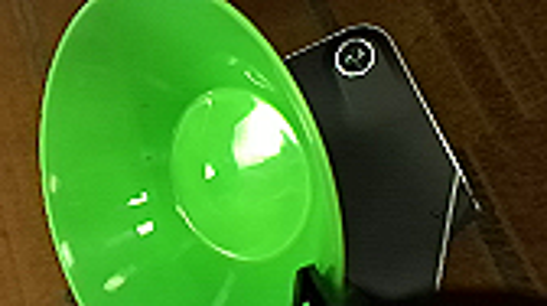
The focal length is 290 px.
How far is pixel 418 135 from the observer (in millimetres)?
395

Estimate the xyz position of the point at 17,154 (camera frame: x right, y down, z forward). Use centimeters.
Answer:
(-86.8, 0.6, 100.0)

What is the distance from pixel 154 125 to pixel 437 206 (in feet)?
1.165

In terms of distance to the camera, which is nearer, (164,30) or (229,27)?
(229,27)

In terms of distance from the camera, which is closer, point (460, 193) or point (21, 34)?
point (460, 193)

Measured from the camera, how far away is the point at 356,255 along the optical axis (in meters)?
0.407

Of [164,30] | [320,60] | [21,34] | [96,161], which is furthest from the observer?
[21,34]

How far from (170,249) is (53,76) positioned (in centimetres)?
12.4

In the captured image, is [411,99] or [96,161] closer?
[96,161]

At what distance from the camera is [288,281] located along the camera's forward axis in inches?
6.43

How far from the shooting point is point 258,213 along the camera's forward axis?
180mm

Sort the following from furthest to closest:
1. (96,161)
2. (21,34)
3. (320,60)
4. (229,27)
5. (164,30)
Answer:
(21,34) → (320,60) → (96,161) → (164,30) → (229,27)

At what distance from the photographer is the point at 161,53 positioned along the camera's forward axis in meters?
0.170

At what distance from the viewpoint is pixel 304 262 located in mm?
159

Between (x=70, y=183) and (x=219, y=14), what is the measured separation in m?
0.139

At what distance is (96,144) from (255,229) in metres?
0.114

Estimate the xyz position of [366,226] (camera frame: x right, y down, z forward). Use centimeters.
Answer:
(12.9, 10.1, 40.5)

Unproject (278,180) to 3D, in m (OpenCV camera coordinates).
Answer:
(0.003, 0.016, 0.172)

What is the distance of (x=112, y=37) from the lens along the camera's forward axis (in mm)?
160

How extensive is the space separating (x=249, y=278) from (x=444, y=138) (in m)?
0.332

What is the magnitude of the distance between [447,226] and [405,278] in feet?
0.284

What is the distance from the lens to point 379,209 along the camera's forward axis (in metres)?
0.401

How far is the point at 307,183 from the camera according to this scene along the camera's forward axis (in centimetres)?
16.5
